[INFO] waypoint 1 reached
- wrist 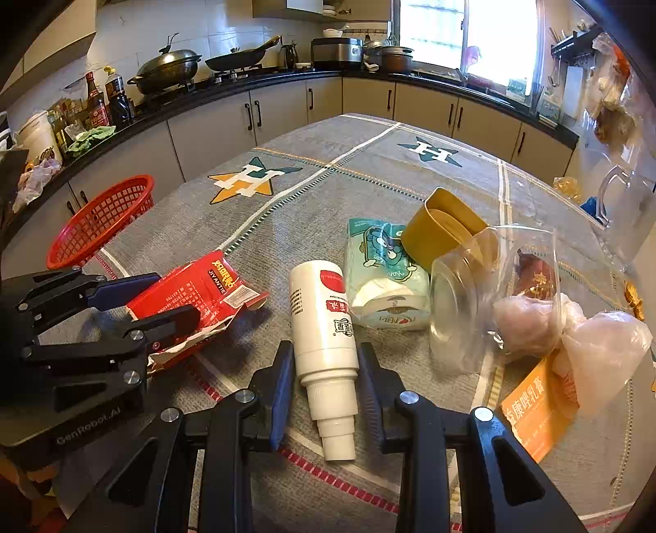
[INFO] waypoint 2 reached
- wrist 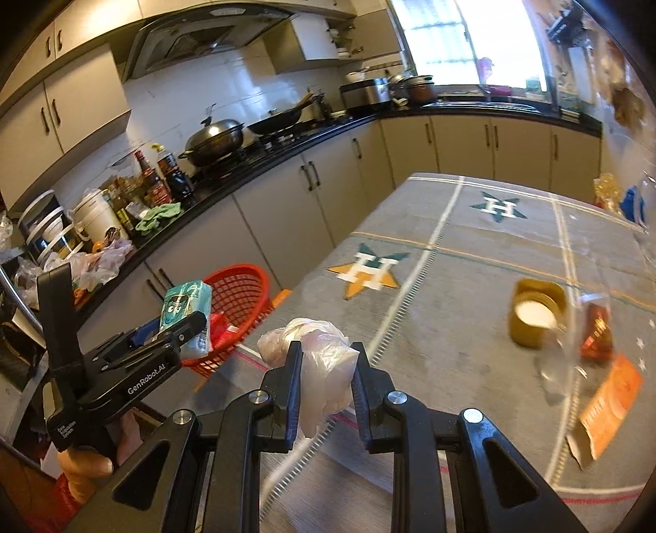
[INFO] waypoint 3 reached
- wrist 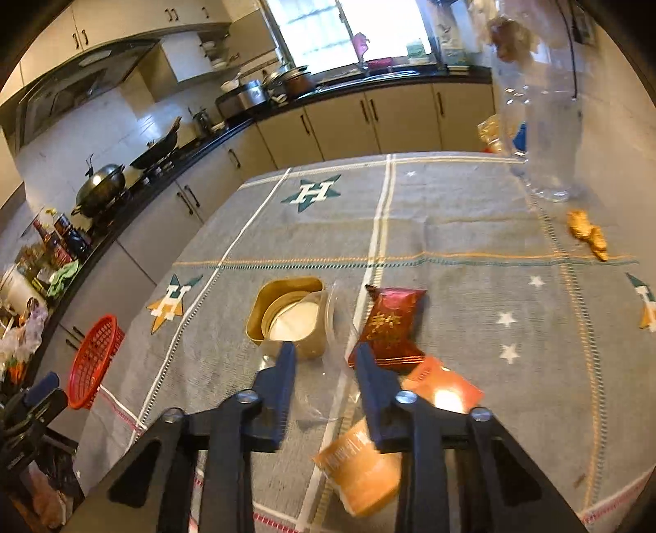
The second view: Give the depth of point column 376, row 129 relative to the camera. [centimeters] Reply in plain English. The camera is separated from point column 376, row 129 by 136.3 centimeters.
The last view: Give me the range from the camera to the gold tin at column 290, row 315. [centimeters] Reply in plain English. The camera is separated from the gold tin at column 290, row 315 by 21.0 centimeters.
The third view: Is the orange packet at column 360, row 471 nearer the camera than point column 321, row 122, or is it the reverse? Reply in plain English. In the comparison between the orange packet at column 360, row 471 and point column 321, row 122, the closer to the camera is the orange packet at column 360, row 471.
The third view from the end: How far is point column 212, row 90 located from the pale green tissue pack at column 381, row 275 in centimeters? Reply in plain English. From point column 212, row 90 to the pale green tissue pack at column 381, row 275 it is 100.0 centimeters.
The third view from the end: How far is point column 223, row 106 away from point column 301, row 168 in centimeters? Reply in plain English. Going straight from point column 223, row 106 to point column 301, row 168 covers 81.8 centimeters.
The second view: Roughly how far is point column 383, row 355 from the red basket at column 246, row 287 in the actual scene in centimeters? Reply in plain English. Between point column 383, row 355 and the red basket at column 246, row 287, the distance is 29.6 centimeters.
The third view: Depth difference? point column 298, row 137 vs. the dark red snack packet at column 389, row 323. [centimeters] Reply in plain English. The distance from the camera to point column 298, row 137 exceeds that to the dark red snack packet at column 389, row 323 by 120.5 centimeters.
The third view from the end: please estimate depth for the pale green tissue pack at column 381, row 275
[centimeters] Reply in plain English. From the lens, the pale green tissue pack at column 381, row 275 is about 14.3 centimeters away.
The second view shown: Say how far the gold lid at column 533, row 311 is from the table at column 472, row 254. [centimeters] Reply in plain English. The distance of the gold lid at column 533, row 311 from the table at column 472, row 254 is about 11.8 centimeters.
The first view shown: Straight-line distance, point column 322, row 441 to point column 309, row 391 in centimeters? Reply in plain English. The real-world distance between point column 322, row 441 and point column 309, row 391 is approximately 2.5 centimeters.
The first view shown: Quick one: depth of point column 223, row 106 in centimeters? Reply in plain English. The distance between the camera and point column 223, row 106 comes out to 74.4 centimeters.
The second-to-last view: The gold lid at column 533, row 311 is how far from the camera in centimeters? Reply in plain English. The photo places the gold lid at column 533, row 311 at a depth of 19.1 centimeters.
